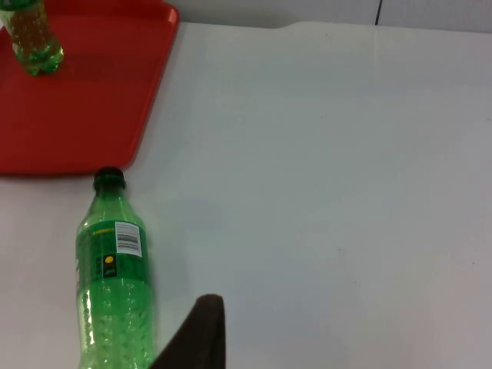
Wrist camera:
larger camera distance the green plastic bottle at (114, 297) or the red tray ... The red tray
